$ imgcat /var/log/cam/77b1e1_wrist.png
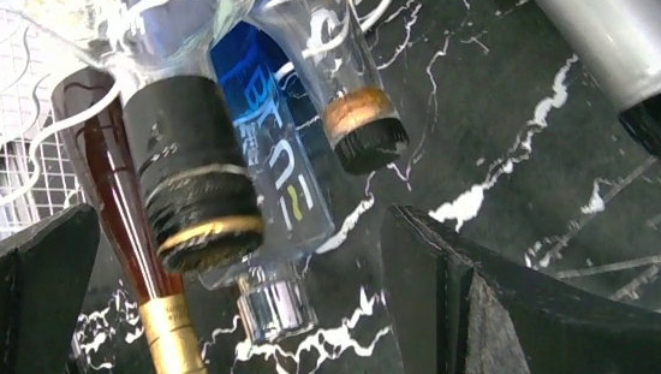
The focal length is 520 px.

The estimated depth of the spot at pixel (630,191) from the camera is 0.21 m.
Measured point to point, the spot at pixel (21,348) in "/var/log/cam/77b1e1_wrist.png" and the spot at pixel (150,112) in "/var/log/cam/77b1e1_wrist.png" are 0.06 m apart.
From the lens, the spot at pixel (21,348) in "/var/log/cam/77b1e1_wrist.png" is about 0.09 m away.
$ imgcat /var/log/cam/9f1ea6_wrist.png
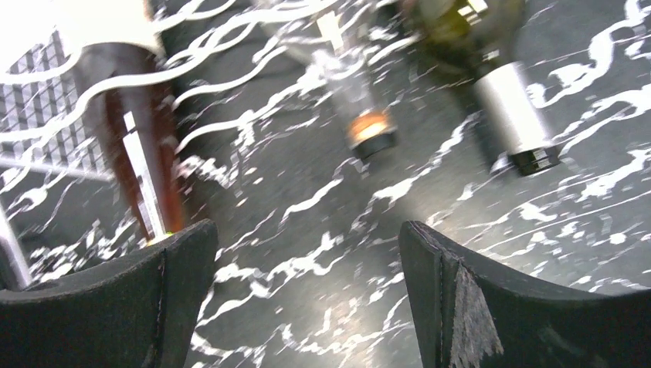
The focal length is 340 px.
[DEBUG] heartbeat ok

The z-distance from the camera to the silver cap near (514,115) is 0.20 m.
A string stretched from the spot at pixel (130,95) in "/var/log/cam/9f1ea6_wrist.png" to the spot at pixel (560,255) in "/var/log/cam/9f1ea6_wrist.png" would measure 0.35 m.
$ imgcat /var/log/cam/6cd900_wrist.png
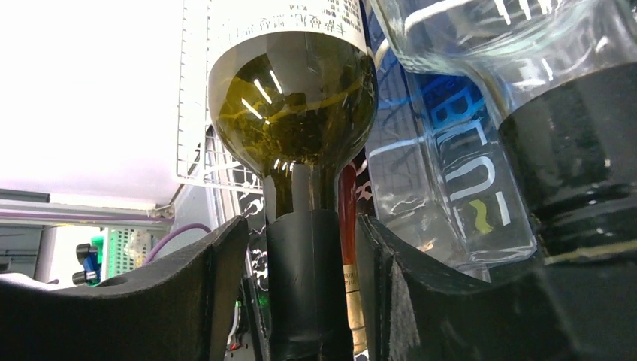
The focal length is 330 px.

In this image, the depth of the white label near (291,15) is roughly 0.12 m.
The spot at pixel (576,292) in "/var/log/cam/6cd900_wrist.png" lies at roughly 0.03 m from the camera.
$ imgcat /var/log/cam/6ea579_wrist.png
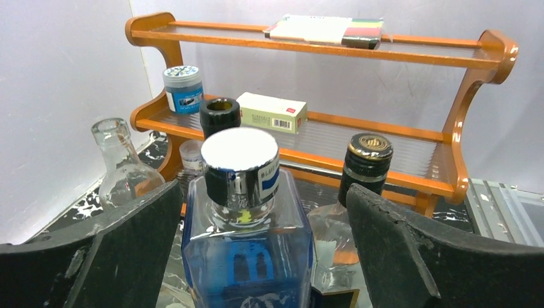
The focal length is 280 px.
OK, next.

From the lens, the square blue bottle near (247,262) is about 0.12 m away.
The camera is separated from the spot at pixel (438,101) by 0.51 m.
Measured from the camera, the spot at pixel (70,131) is 0.53 m away.
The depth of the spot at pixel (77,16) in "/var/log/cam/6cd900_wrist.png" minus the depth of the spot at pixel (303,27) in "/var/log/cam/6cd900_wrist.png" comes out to 0.26 m.
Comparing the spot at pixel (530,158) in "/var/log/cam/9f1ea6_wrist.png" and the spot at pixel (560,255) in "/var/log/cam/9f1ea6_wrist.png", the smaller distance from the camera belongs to the spot at pixel (530,158) in "/var/log/cam/9f1ea6_wrist.png".
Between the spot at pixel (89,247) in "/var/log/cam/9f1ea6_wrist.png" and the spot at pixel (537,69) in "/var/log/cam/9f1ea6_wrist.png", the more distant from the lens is the spot at pixel (89,247) in "/var/log/cam/9f1ea6_wrist.png".
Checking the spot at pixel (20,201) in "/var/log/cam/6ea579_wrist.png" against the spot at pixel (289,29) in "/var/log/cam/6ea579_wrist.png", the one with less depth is the spot at pixel (289,29) in "/var/log/cam/6ea579_wrist.png".
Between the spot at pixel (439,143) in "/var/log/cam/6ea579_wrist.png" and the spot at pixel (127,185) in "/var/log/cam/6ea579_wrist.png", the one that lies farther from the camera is the spot at pixel (439,143) in "/var/log/cam/6ea579_wrist.png".
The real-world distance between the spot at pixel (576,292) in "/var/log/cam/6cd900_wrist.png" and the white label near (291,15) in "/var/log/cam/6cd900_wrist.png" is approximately 0.11 m.
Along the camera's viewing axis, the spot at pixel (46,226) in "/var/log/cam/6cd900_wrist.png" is 0.60 m out.
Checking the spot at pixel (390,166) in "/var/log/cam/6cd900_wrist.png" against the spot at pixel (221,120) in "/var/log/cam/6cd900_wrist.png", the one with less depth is the spot at pixel (221,120) in "/var/log/cam/6cd900_wrist.png".
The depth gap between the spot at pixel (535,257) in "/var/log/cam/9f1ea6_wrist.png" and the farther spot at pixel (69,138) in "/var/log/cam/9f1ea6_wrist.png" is 0.12 m.
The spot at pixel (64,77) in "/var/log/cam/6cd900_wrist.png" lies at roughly 0.43 m from the camera.
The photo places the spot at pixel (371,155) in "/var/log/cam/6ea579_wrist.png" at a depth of 0.17 m.
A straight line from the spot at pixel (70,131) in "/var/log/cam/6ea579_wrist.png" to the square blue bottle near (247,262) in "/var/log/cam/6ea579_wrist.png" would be 0.56 m long.
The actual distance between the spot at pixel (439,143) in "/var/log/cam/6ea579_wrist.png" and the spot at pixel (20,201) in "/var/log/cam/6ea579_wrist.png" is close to 0.68 m.
